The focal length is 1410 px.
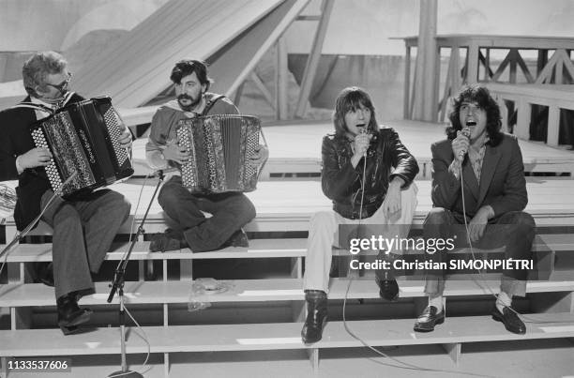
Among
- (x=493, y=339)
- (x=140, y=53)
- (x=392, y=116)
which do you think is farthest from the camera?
(x=392, y=116)

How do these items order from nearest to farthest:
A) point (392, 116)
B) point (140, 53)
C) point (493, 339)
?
point (493, 339) → point (140, 53) → point (392, 116)

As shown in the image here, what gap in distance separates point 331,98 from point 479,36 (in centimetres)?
727

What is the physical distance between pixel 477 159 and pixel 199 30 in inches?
273

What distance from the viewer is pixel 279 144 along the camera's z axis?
32.8 feet

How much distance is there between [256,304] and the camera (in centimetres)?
637

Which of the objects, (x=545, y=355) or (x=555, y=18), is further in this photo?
(x=555, y=18)

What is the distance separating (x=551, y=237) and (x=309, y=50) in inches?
497

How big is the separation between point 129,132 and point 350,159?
0.94 metres

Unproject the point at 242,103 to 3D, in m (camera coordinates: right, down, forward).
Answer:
(-0.64, -1.22, 20.20)

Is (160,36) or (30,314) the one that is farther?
(160,36)

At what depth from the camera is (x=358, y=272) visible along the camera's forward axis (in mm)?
6285

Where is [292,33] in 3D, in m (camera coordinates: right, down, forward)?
(0.07, -2.11, 19.16)

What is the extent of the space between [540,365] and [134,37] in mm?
9416

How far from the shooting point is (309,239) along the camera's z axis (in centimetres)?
540

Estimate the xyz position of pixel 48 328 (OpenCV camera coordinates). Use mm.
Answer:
(-1004, 588, 5949)

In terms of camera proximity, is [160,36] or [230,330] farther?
[160,36]

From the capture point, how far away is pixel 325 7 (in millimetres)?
13648

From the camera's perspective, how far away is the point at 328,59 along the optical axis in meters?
20.0

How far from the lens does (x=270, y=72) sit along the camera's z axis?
20828mm

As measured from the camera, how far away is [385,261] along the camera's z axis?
18.2 feet

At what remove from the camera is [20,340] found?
212 inches

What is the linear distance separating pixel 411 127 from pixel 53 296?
706 cm
